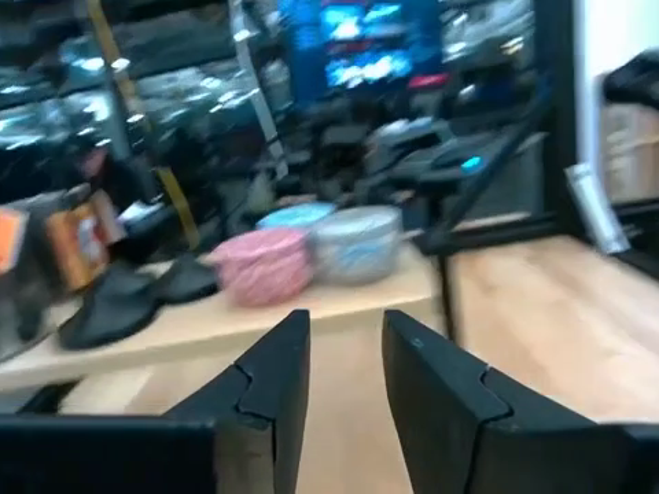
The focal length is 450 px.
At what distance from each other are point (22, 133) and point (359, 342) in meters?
3.14

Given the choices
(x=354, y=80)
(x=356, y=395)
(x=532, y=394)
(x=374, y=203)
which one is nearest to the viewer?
(x=532, y=394)

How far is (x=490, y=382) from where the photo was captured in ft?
0.23

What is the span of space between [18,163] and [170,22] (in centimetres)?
136.3

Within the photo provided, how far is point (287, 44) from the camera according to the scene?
2496mm

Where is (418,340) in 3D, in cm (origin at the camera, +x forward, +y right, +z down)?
(8.7, 1.7, 1.8)

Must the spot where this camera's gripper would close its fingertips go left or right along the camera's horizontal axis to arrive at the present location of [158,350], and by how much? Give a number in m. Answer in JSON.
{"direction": "left", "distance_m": 0.108}

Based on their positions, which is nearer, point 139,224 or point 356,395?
point 356,395

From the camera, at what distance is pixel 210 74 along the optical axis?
9.096 feet

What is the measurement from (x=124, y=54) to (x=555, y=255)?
2.91 m

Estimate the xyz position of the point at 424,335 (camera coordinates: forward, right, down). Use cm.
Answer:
(9.0, 1.9, 1.8)

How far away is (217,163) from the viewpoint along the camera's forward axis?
2951 mm

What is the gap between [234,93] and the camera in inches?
110.16

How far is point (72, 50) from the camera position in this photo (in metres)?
2.71

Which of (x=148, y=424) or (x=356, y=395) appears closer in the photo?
(x=148, y=424)

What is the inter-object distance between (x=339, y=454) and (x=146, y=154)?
2.93m

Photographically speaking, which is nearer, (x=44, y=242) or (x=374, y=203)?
(x=44, y=242)

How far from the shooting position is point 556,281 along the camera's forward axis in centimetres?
60.9

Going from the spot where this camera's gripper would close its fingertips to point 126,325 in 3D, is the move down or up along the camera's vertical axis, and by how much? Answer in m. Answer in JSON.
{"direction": "down", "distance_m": 0.031}

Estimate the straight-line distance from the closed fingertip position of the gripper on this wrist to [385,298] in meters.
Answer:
0.17

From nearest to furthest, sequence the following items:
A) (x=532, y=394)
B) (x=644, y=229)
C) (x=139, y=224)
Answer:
(x=532, y=394), (x=644, y=229), (x=139, y=224)

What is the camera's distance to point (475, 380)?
7.1 centimetres

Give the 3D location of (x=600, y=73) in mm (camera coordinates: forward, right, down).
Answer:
(723, 426, -274)

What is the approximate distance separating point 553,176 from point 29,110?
3.15 m

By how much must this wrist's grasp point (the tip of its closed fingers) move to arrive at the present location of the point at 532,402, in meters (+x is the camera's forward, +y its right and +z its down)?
(-0.046, 0.025, 0.002)

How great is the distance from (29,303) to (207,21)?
283.2 centimetres

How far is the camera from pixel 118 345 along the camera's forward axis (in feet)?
0.90
